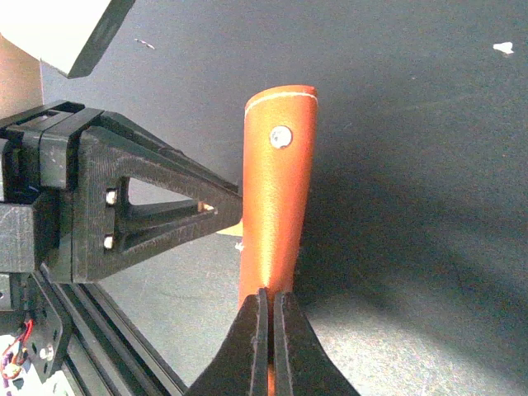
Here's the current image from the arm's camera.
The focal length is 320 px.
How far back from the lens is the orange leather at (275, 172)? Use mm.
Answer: That's 92 millimeters.
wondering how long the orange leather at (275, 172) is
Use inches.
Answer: I'd guess 2.3 inches.
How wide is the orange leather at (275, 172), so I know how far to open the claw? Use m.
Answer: About 0.019 meters across.
